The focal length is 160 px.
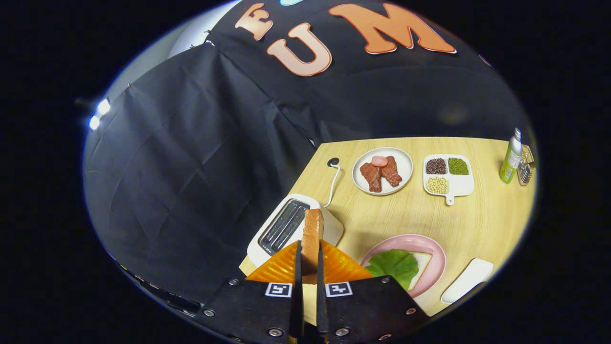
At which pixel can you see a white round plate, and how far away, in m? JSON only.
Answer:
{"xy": [405, 165], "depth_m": 0.430}

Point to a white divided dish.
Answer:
(465,184)

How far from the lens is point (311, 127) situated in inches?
39.15

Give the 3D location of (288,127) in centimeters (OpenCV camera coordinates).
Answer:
(-14.5, -38.5, 98.7)

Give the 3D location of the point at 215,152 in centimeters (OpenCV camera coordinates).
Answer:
(-53.4, -16.6, 75.8)

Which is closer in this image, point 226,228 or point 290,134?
point 226,228

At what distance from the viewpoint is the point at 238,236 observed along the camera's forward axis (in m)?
0.863

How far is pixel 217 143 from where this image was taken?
763 millimetres

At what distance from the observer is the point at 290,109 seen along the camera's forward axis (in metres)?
0.913

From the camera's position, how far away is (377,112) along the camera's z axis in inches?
23.83

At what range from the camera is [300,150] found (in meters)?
1.080

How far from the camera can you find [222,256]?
776mm

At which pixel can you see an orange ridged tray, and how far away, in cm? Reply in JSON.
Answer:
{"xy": [341, 267], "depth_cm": 8.9}

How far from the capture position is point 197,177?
0.702 metres

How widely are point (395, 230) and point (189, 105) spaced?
112.7 cm

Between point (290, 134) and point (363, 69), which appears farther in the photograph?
point (290, 134)

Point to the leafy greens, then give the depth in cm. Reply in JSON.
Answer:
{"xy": [394, 266], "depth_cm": 24.1}

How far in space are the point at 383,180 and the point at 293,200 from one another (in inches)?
11.18

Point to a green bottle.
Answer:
(510, 157)

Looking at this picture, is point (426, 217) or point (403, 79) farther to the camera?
point (403, 79)

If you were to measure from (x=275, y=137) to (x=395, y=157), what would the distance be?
74.8 centimetres

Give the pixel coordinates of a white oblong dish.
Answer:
[467, 281]

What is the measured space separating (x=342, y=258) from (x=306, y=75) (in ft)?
2.729
